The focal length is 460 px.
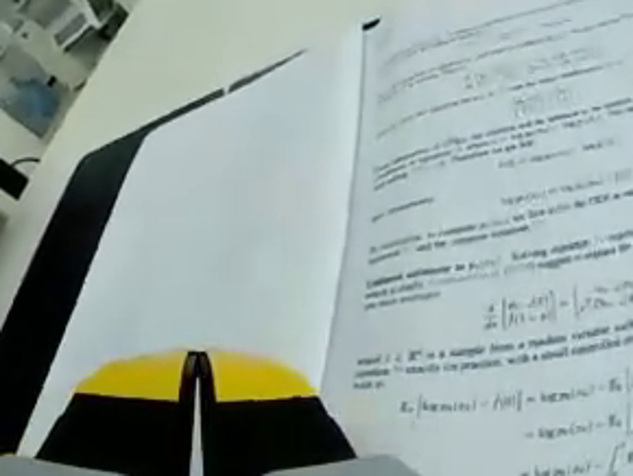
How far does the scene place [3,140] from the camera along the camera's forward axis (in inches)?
54.33

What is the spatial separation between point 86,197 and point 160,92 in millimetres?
111

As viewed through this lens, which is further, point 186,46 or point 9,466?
point 186,46

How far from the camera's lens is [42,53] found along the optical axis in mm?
2659

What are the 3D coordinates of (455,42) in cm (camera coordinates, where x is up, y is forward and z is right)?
(7.9, 18.0, 6.3)

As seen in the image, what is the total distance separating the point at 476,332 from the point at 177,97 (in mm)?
297

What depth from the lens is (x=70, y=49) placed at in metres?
2.644

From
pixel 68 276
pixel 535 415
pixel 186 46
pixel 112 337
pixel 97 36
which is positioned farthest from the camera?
pixel 97 36

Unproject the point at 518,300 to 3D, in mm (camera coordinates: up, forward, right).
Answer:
(-19, 121, 57)

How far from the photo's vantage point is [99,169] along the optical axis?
355 mm

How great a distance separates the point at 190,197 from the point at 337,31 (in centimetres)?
13.0

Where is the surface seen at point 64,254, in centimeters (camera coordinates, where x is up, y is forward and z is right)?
(-1.8, 31.1, -18.7)

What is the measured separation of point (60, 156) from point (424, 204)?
1.425 ft

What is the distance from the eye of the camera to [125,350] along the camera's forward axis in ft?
0.695

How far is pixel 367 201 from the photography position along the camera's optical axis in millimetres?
170

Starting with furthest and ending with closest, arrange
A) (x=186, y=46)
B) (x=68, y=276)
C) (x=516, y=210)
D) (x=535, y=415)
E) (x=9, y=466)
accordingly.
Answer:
(x=186, y=46), (x=68, y=276), (x=516, y=210), (x=535, y=415), (x=9, y=466)

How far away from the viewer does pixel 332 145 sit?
0.197 metres

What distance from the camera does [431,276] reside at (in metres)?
0.141

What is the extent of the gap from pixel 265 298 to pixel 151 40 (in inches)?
16.23

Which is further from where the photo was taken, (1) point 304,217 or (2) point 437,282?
(1) point 304,217

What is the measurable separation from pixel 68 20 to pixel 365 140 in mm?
3120

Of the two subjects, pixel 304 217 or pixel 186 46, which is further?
pixel 186 46

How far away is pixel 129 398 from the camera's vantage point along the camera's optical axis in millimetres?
83
